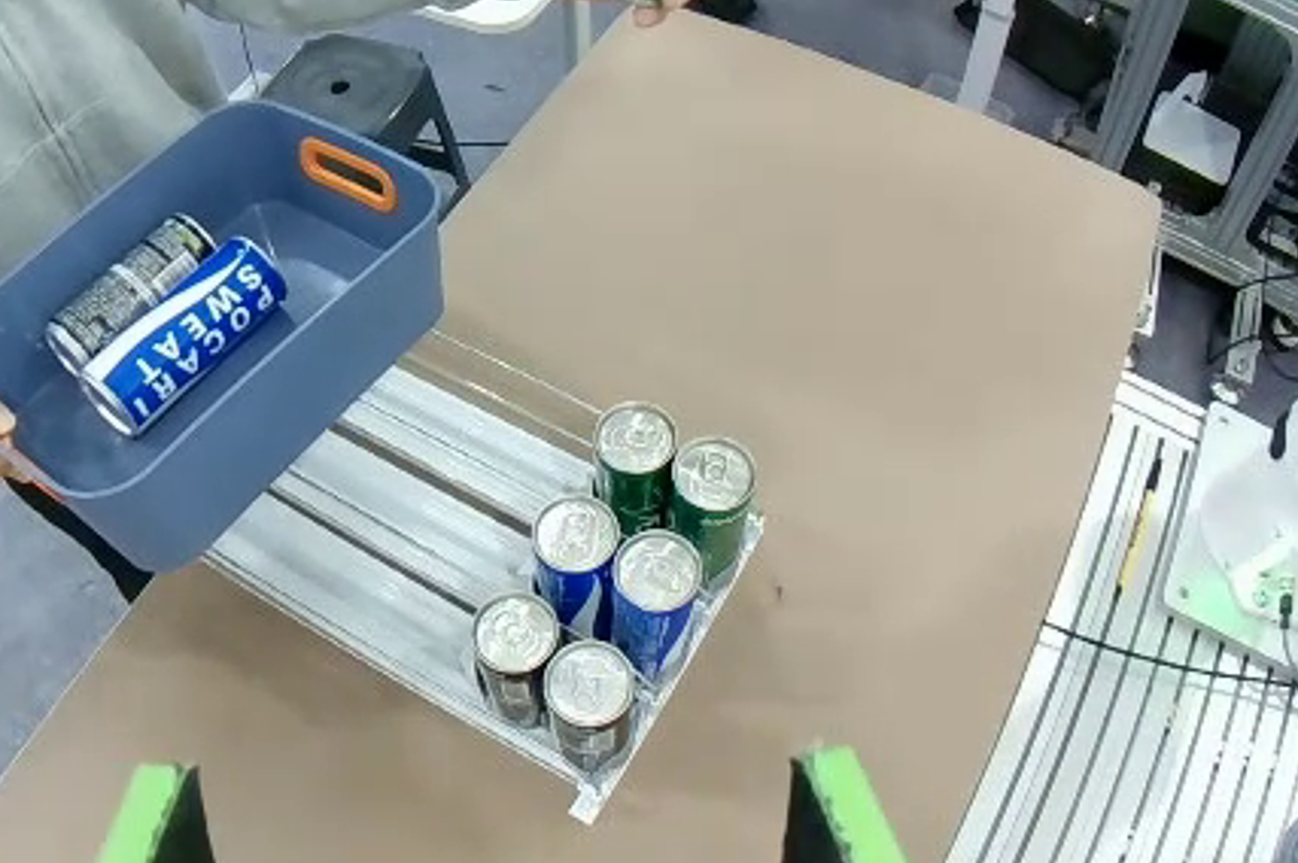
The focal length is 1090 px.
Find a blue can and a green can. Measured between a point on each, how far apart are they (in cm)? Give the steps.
Blue can: pixel (180, 338), depth ≈ 62.3 cm
Green can: pixel (715, 475), depth ≈ 65.2 cm
Gap in the image plane ≈ 32.8 cm
Depth gap = 65.2 - 62.3 = 2.9 cm
Straight-line distance = √(gap in the image plane² + depth gap²) = √(32.8² + 2.9²) = 32.9 cm
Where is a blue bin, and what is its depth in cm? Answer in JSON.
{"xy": [335, 208], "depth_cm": 70.5}
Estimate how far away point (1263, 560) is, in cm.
80.6
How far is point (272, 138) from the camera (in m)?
0.701
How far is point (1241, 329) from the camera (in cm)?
178.8
